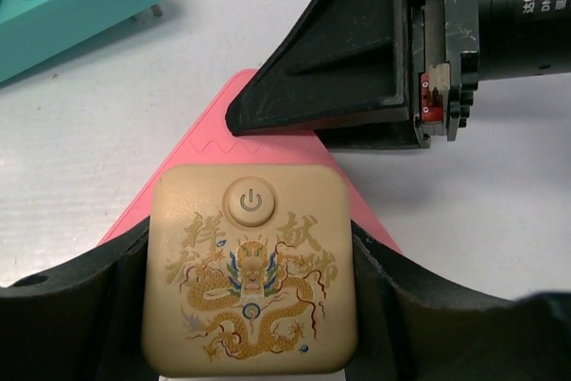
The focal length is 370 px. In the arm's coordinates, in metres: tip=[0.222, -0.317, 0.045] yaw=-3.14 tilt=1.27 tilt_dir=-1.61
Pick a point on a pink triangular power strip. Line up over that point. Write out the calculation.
Pink triangular power strip: pixel (208, 144)
Going straight down, the gripper lands at: (258, 216)
Gap right in the picture ≈ -0.022 m
Gap up in the picture ≈ 0.033 m
Picture right, in the arm's axes = (cos(yaw), sin(yaw)) = (cos(-3.14), sin(-3.14)) = (-1.000, -0.002)
Picture up, in the arm's axes = (-sin(yaw), cos(yaw)) = (0.002, -1.000)
Move = gap right · picture right + gap up · picture up = -0.022 · (-1.000, -0.002) + 0.033 · (0.002, -1.000) = (0.022, -0.033) m
Target = tip + move = (0.222, -0.317) + (0.022, -0.033) = (0.244, -0.350) m
Length of the move = √(0.022² + (-0.033)²) = 0.040 m
Lined up before moving (within 0.02 m)? 0.040 ≥ 0.02, so no
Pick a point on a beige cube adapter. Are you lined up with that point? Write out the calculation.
Beige cube adapter: pixel (250, 297)
Going straight down, the gripper lands at: (258, 216)
Gap right in the picture ≈ -0.006 m
Gap up in the picture ≈ -0.034 m
Picture right, in the arm's axes = (cos(yaw), sin(yaw)) = (cos(-3.14), sin(-3.14)) = (-1.000, -0.002)
Picture up, in the arm's axes = (-sin(yaw), cos(yaw)) = (0.002, -1.000)
Move = gap right · picture right + gap up · picture up = -0.006 · (-1.000, -0.002) + (-0.034) · (0.002, -1.000) = (0.006, 0.034) m
Target = tip + move = (0.222, -0.317) + (0.006, 0.034) = (0.228, -0.283) m
Length of the move = √(0.006² + 0.034²) = 0.035 m
Lined up (within 0.02 m)? 0.035 ≥ 0.02, so no
